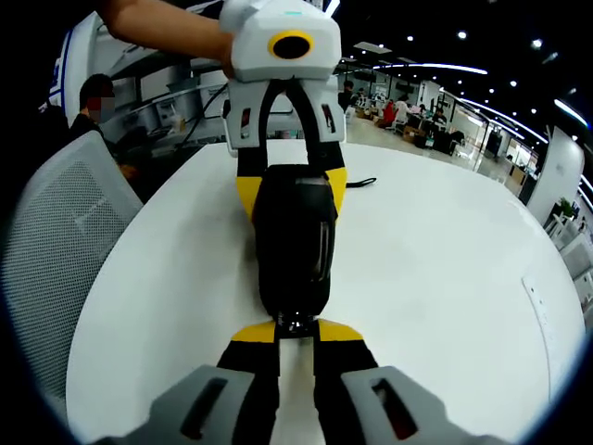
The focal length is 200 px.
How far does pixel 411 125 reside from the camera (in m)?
3.437

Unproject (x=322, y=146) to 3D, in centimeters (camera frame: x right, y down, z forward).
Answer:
(1.8, -6.5, 14.4)

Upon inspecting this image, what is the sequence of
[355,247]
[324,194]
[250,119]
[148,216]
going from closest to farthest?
[324,194], [250,119], [355,247], [148,216]

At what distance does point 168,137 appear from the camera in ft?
2.776

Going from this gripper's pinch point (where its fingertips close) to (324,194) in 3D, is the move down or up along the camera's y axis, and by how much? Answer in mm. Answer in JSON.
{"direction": "up", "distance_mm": 80}

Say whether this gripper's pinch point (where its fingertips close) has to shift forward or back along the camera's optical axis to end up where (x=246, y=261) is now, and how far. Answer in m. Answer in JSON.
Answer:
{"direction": "forward", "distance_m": 0.043}

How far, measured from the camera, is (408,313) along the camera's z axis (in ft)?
0.435

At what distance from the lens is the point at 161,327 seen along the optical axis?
11.1 centimetres

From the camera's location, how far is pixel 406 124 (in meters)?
3.515

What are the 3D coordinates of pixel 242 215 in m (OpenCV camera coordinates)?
(-0.065, -0.015, 0.217)

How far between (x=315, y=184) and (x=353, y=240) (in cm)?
10.7

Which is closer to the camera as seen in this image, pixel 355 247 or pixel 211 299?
pixel 211 299

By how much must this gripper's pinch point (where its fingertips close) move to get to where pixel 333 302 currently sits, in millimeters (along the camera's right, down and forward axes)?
(22, -5, 17)

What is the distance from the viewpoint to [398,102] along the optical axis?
3.395 m

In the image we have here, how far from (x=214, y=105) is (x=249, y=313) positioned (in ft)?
4.239

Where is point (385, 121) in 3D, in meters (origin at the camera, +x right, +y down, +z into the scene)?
(2.029, -2.510, 3.801)

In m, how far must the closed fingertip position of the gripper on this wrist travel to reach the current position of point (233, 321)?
0.053

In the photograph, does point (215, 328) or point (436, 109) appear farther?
point (436, 109)

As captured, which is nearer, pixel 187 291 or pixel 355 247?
pixel 187 291

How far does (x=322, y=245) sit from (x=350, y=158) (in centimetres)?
31.5

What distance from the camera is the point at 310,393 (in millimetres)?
90

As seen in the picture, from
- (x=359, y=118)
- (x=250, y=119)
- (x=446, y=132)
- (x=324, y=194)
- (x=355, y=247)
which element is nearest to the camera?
(x=324, y=194)

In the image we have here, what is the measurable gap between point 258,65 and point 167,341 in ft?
0.676

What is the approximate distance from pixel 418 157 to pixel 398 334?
0.499m

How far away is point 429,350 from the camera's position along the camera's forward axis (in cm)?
10.6

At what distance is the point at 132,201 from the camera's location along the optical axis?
0.216m

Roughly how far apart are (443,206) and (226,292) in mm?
334
